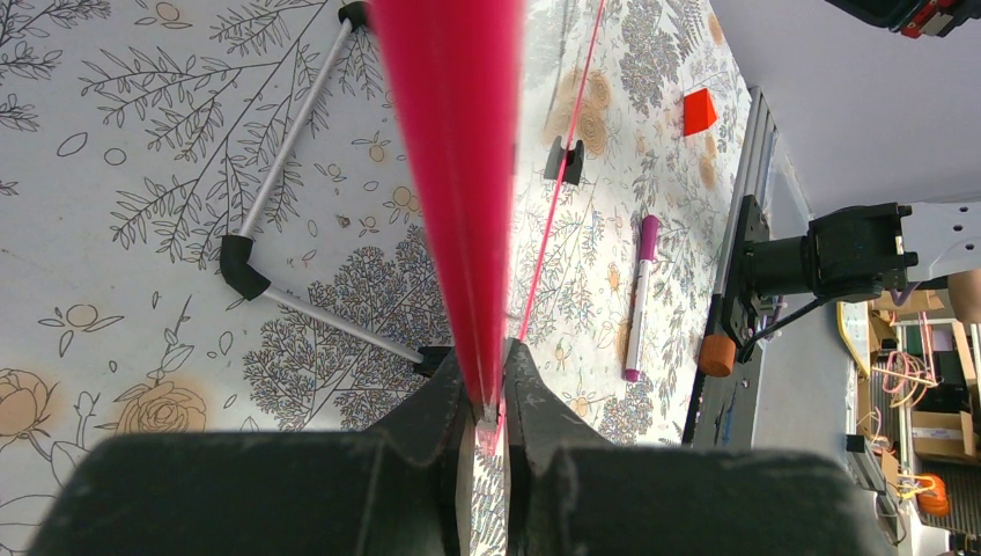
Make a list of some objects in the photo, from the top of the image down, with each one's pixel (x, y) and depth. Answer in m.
orange plastic object: [700, 114]; 0.505 m
black plastic clip: [573, 160]; 0.355 m
purple and white marker: [649, 227]; 0.418 m
black plastic clip: [235, 253]; 0.191 m
cardboard box: [943, 437]; 2.886 m

